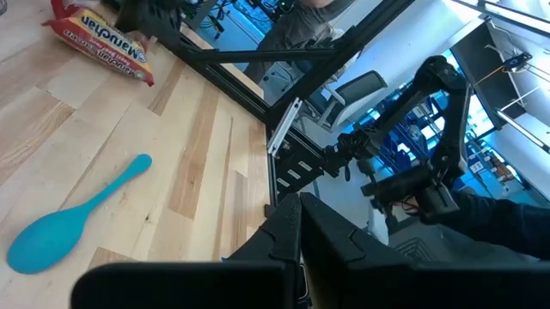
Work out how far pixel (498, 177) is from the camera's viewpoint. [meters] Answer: Somewhere near 4.081 meters.
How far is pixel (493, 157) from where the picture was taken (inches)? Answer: The depth is 163.7 inches.
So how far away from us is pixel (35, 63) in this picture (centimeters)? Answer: About 32.2 centimeters from the camera.
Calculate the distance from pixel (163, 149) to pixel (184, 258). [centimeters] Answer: About 15.9 centimeters, straight-line.
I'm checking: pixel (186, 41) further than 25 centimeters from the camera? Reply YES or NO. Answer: YES
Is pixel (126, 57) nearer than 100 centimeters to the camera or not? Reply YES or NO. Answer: YES
